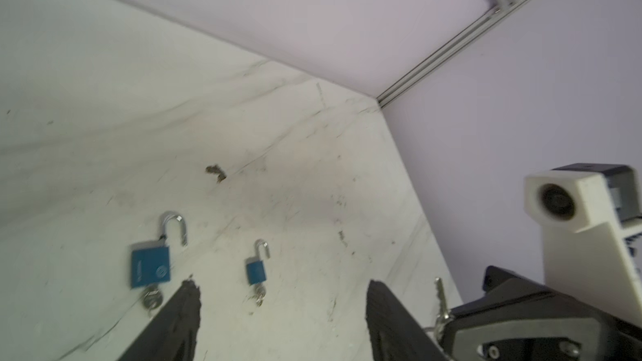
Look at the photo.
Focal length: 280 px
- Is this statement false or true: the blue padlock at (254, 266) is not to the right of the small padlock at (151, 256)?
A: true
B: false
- B
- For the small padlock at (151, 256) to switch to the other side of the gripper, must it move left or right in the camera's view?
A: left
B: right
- B
